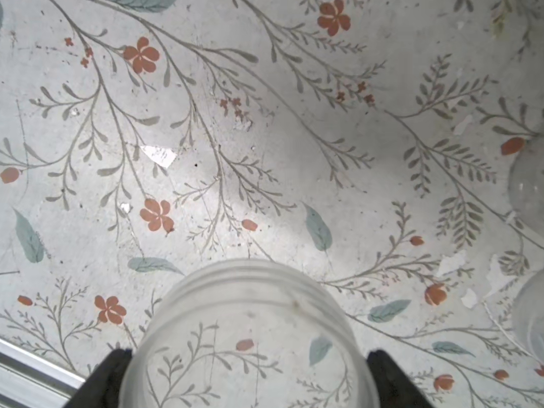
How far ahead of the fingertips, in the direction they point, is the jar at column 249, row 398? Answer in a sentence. Looking down the gripper's axis, the fingertips are behind the jar at column 249, row 398 by 0.066 meters.
